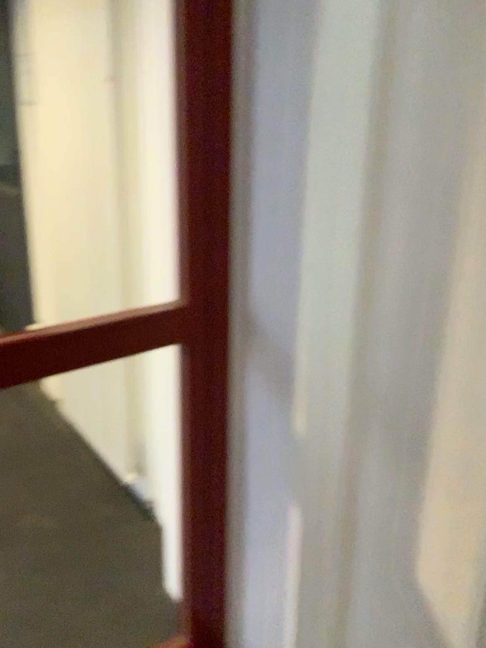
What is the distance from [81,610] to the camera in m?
2.14

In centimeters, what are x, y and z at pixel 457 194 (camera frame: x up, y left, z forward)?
(25, -42, 129)

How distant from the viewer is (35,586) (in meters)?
2.24

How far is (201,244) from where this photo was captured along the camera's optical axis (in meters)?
1.57

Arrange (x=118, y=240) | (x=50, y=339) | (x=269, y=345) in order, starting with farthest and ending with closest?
(x=118, y=240) > (x=269, y=345) > (x=50, y=339)

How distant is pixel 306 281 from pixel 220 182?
1.01ft

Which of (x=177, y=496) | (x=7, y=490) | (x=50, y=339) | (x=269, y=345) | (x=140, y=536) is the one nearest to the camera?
(x=50, y=339)

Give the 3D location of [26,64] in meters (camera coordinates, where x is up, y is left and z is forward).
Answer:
(1.02, 0.85, 2.61)

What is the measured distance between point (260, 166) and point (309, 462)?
2.41ft

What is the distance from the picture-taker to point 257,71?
1408 mm

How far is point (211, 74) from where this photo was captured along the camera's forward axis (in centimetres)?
146

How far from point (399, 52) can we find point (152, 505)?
6.06ft

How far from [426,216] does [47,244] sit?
1.84m

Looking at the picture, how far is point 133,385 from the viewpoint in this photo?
7.68 ft

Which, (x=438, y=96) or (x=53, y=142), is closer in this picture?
(x=438, y=96)

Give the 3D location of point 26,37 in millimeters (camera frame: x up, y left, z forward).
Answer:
(1108, 839, 2566)

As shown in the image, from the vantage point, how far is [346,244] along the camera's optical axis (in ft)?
4.93

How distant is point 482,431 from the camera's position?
1356 millimetres

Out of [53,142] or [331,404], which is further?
[53,142]

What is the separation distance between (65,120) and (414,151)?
148 centimetres

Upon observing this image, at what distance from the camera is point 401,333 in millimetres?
1454

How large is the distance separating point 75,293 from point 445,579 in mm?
1631

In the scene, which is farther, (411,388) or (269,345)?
(269,345)
